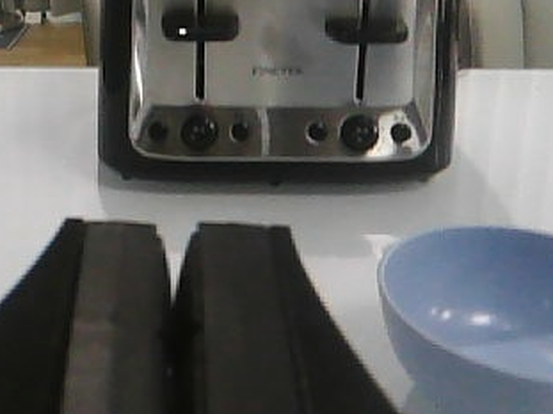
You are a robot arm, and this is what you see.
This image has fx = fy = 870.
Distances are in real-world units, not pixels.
dist the spot at pixel (304, 89) to the spot at pixel (475, 338): 224mm
which nearer the spot at pixel (315, 118) or the spot at pixel (32, 73): the spot at pixel (315, 118)
depth of the spot at pixel (159, 159): 630mm
the spot at pixel (304, 89) distance from viewpoint: 630mm
depth at the spot at pixel (123, 359): 88mm
